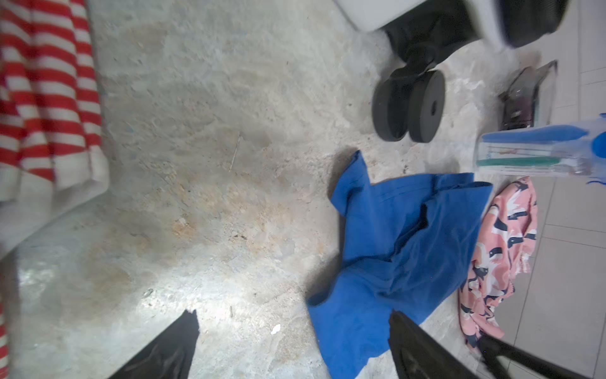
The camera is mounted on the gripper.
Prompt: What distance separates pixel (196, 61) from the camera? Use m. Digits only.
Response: 0.124

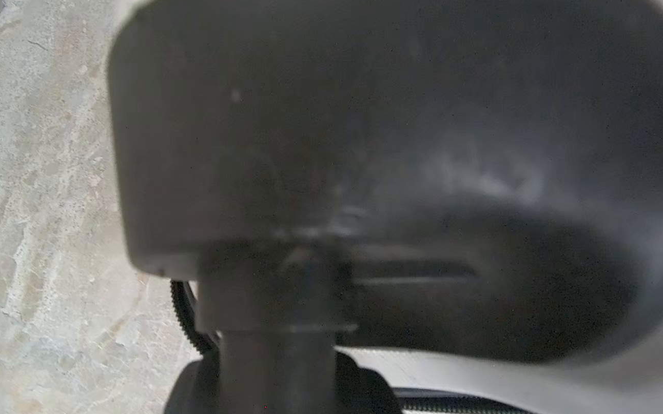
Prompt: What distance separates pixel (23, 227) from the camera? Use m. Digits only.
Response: 0.213

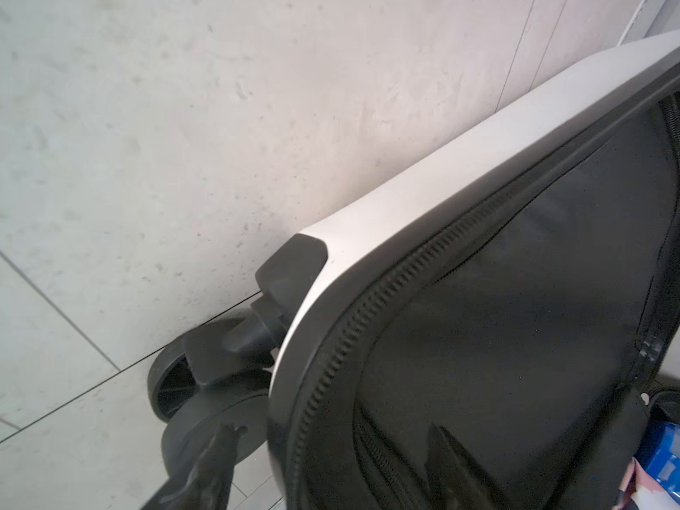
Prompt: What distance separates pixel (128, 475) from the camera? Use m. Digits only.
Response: 0.162

